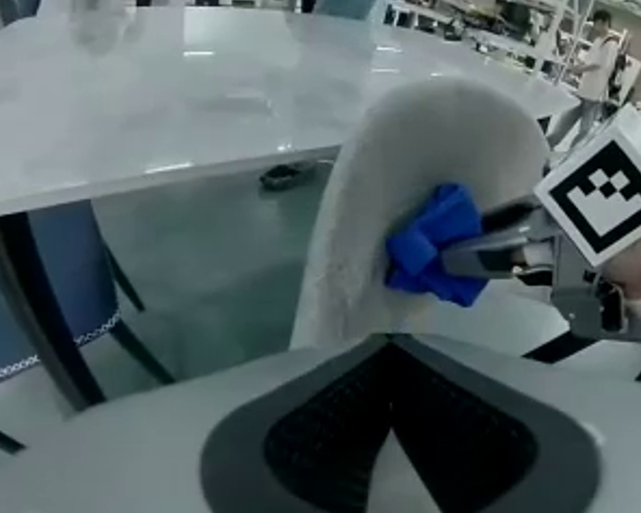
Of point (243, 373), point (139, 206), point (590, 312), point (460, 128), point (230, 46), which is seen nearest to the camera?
point (243, 373)

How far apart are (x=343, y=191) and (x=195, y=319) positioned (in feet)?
2.743

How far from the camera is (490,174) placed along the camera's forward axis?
291 mm

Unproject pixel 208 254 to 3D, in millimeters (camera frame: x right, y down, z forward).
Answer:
(-364, -1, 1095)

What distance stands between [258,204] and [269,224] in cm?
12.5

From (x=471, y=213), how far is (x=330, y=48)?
363 mm

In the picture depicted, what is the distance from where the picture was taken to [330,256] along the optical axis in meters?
0.196

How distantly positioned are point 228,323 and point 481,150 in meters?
0.824

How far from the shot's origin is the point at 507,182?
30.1 centimetres

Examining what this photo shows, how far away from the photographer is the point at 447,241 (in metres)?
0.266

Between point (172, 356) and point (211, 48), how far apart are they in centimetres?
73.3

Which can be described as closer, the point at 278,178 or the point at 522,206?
the point at 522,206

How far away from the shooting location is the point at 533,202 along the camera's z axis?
24.0 centimetres

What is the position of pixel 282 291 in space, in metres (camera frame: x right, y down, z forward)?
(-0.116, 0.106, 1.036)

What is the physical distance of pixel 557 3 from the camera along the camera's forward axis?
4.589 feet

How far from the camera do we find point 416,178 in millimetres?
252

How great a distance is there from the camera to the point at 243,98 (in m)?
0.255

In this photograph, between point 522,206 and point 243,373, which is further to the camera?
point 522,206

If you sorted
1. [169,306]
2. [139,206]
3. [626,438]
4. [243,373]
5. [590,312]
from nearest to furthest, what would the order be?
[626,438], [243,373], [590,312], [169,306], [139,206]

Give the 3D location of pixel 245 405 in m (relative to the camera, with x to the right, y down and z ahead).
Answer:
(-0.018, 0.035, 0.077)

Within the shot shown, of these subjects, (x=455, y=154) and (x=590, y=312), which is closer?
(x=590, y=312)

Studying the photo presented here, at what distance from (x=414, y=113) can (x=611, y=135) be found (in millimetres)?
133

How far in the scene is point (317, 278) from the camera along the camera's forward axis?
193 mm
